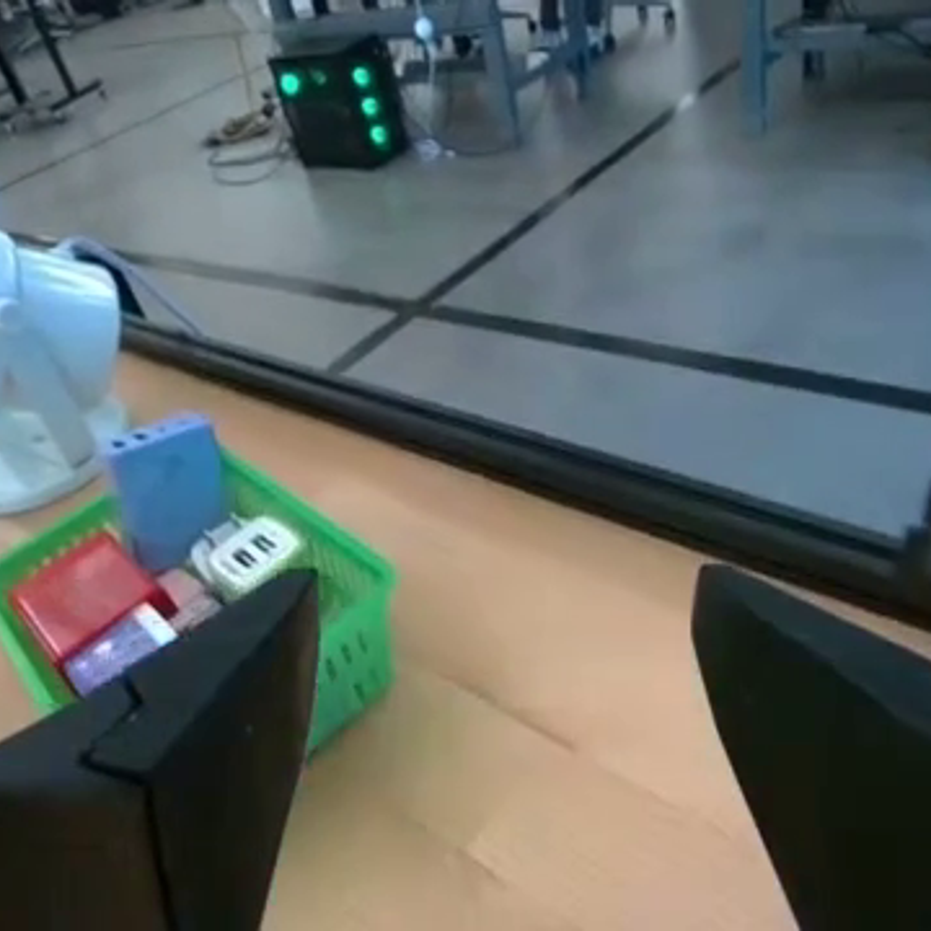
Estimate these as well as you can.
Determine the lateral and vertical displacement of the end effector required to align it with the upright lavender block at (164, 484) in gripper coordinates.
123 mm to the left / 73 mm down
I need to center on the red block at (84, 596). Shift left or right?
left
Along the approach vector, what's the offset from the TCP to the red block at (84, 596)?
176 mm
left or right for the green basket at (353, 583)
left
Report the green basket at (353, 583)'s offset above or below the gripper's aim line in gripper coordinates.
87 mm down
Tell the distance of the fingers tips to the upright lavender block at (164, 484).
265 mm
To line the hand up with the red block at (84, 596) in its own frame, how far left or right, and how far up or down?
142 mm to the left / 99 mm down
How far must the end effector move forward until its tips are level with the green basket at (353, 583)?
164 mm
